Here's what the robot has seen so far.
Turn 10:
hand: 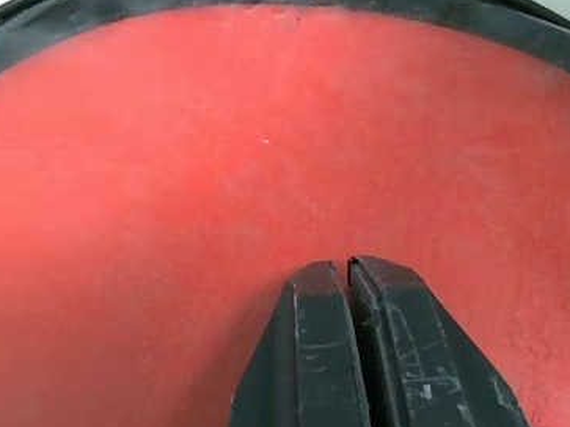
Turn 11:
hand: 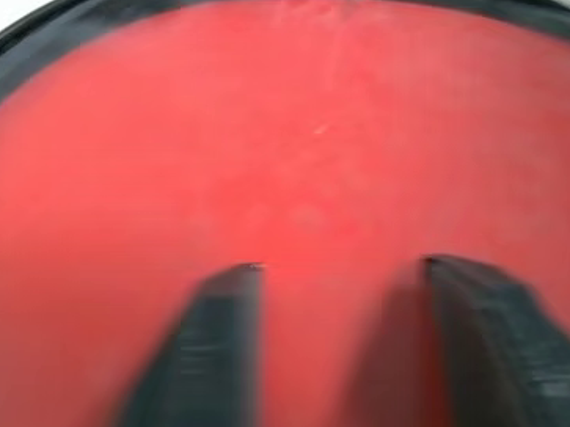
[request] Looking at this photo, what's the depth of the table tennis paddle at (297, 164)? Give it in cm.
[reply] 12.0 cm
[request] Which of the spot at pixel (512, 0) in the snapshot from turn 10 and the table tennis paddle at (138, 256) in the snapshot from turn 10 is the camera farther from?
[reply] The spot at pixel (512, 0) in the snapshot from turn 10
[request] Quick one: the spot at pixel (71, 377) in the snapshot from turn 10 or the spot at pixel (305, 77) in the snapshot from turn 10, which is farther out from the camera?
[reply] The spot at pixel (305, 77) in the snapshot from turn 10
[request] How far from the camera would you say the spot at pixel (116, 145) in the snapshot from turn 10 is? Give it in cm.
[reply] 12.1 cm
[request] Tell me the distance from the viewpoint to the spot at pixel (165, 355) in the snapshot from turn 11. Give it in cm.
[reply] 7.4 cm
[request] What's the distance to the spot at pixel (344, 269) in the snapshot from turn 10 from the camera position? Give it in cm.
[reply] 10.8 cm
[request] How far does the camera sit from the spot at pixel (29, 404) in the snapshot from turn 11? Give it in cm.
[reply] 8.9 cm
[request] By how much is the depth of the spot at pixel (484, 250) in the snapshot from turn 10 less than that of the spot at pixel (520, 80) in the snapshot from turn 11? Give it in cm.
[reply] 2.5 cm
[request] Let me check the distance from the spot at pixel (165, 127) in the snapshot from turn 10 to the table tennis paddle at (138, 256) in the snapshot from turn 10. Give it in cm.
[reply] 2.9 cm
